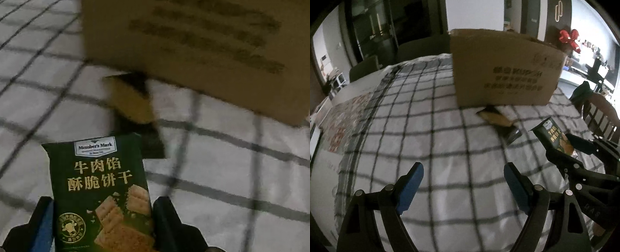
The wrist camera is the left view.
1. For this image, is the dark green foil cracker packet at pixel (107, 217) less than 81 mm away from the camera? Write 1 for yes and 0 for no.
0
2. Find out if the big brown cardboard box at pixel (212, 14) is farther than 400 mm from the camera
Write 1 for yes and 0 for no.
0
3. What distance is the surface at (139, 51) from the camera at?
232 mm
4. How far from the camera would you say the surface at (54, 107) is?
214 mm
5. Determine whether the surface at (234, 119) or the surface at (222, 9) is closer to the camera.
the surface at (222, 9)
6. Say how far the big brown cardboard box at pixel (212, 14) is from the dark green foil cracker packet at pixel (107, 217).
155 mm
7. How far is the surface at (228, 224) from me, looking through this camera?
162 mm
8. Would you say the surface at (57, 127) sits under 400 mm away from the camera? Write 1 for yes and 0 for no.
1
